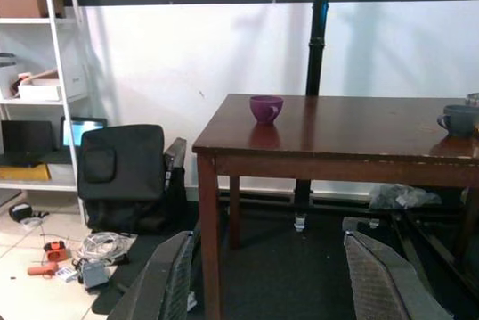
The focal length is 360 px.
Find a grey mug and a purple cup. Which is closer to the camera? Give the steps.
Grey mug: pixel (458, 120), depth ≈ 78.7 cm
Purple cup: pixel (265, 108), depth ≈ 87.3 cm
Depths: 78.7 < 87.3
Answer: grey mug
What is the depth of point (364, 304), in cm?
9.4
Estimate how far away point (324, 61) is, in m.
1.513
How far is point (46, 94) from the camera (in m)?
1.463
